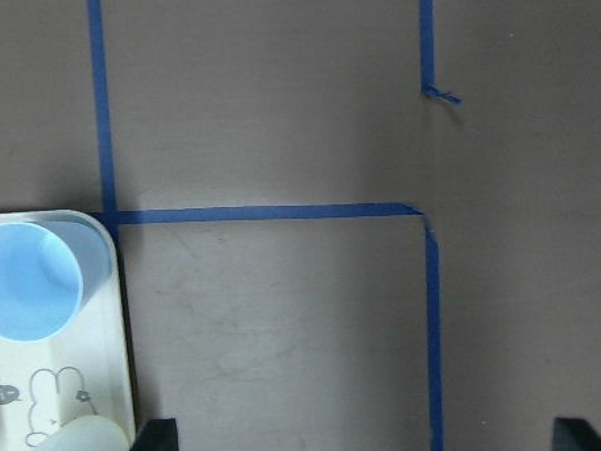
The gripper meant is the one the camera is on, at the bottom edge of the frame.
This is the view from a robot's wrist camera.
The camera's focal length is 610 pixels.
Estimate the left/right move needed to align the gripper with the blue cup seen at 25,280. Left by 0.227 m.
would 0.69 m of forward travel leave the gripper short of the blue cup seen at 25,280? No.
